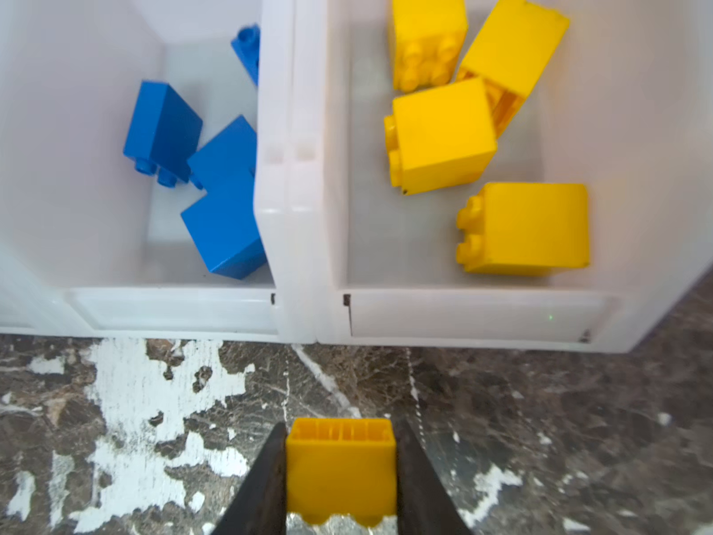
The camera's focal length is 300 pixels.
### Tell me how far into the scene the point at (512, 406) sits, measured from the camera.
~149 mm.

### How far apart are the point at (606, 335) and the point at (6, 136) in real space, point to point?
~229 mm.

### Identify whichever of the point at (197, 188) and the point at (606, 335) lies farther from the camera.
The point at (197, 188).

